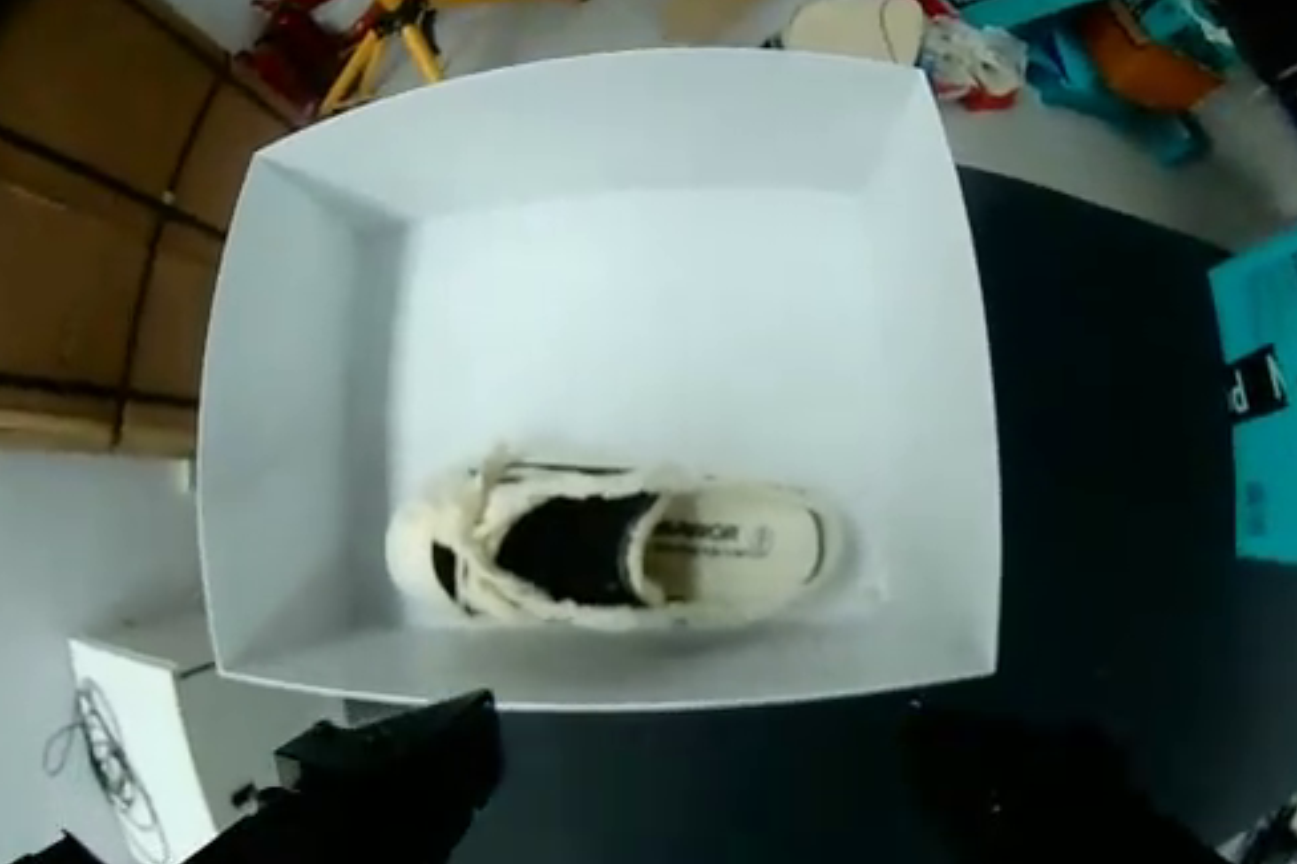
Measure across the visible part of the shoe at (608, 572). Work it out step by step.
Actual size ≈ 7.2 cm
Edges: (603, 628), (618, 470)
Apparent size = √((618 - 603)² + (628 - 470)²) = 159 px
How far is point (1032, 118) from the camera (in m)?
1.11
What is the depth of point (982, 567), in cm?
21.6
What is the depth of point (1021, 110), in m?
1.11
